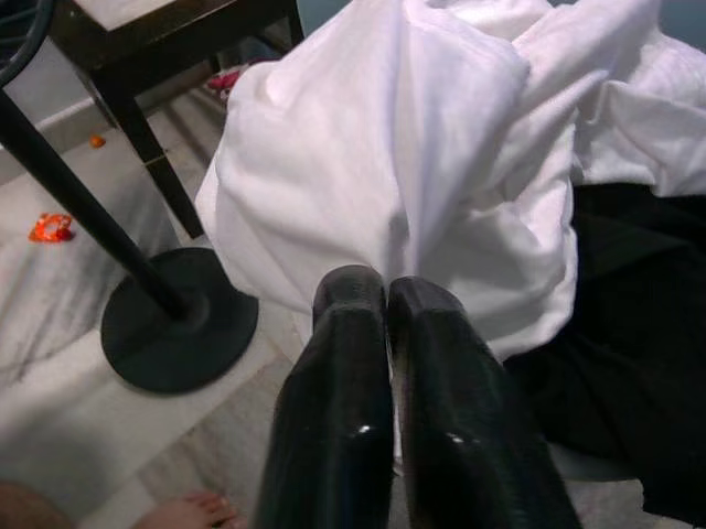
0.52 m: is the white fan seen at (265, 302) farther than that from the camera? not visible
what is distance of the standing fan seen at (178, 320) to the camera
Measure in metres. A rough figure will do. 0.84 m
